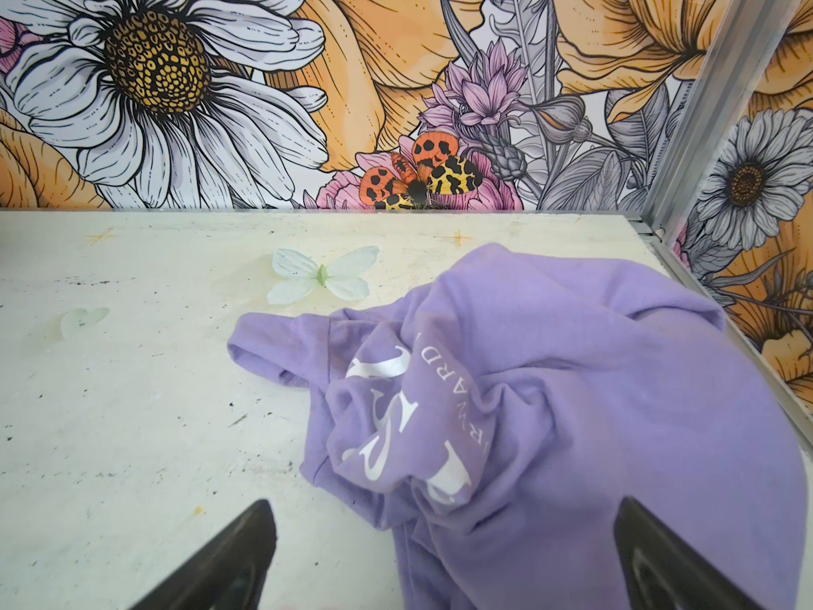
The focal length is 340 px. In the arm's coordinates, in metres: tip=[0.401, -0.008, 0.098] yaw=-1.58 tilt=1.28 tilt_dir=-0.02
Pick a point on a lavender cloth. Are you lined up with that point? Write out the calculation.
Lavender cloth: pixel (546, 386)
Where the gripper would land if it went straight down: (439, 588)
Offset right in the picture: about 0.047 m
Offset up in the picture: about 0.057 m
Picture right, in the arm's axes = (cos(yaw), sin(yaw)) = (cos(-1.58), sin(-1.58)) = (-0.009, -1.000)
Picture up, in the arm's axes = (-sin(yaw), cos(yaw)) = (1.000, -0.009)
Move = offset right * picture right + offset up * picture up = 0.047 * (-0.009, -1.000) + 0.057 * (1.000, -0.009) = (0.057, -0.048) m
New position = tip + move = (0.401, -0.008) + (0.057, -0.048) = (0.458, -0.056) m
Length of the move = sqrt(0.057^2 + (-0.048)^2) = 0.075 m
Lined up (within 0.02 m)? 0.075 >= 0.02, so no
